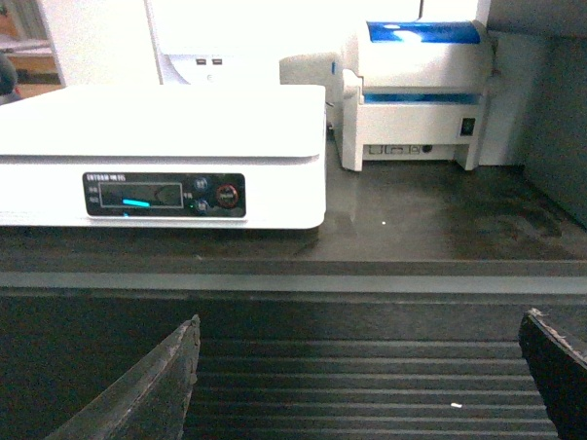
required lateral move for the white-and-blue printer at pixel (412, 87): Right
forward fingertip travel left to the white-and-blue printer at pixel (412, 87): 40 centimetres
